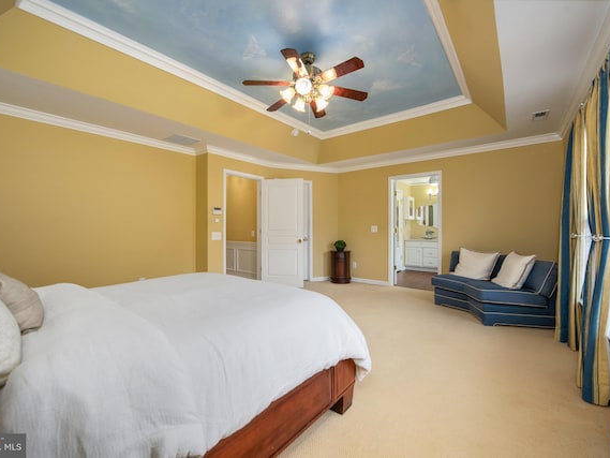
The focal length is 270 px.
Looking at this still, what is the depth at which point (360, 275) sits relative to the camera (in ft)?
19.9

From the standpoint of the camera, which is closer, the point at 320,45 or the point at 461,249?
the point at 320,45

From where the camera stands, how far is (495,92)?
10.0ft

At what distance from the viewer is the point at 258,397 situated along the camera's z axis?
1215 mm

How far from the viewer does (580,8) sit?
5.82 ft

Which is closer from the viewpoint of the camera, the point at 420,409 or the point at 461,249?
the point at 420,409

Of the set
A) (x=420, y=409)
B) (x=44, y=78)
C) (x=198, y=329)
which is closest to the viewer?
(x=198, y=329)

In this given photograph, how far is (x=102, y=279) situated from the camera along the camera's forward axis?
361 centimetres

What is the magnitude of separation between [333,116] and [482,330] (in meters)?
3.73

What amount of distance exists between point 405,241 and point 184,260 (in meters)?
6.13

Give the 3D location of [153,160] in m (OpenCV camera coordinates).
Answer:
(-2.34, -1.06, 4.12)

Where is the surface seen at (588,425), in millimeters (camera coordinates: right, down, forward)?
(1760, 1223, 1769)

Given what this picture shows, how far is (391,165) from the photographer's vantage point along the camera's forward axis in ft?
18.3

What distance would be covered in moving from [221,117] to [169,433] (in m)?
3.69

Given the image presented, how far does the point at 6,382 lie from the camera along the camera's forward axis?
754mm

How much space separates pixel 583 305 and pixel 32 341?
3.56m

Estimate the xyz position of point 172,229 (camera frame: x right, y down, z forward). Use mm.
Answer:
(-2183, -1, 4374)

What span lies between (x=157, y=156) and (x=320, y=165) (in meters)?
3.18

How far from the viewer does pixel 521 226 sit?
4.43m

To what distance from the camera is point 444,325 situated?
11.4 ft

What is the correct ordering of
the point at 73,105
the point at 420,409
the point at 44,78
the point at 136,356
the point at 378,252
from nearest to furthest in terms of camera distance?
1. the point at 136,356
2. the point at 420,409
3. the point at 44,78
4. the point at 73,105
5. the point at 378,252

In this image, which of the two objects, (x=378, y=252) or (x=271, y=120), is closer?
(x=271, y=120)

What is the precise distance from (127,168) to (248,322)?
3630 millimetres
